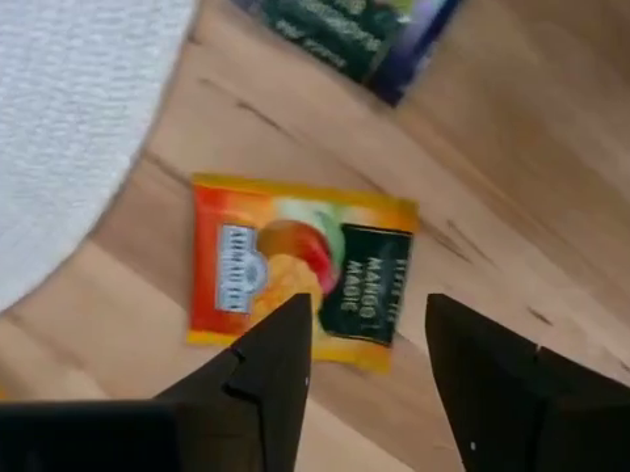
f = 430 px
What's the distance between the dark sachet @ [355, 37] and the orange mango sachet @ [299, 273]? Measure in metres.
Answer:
around 0.08 m
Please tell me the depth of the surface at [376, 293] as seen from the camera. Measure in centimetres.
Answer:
around 15 cm
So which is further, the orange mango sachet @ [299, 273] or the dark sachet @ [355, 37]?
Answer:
the orange mango sachet
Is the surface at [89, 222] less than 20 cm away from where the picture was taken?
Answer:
yes
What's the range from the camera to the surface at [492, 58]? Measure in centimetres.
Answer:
around 13 cm
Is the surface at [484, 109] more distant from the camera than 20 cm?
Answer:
no
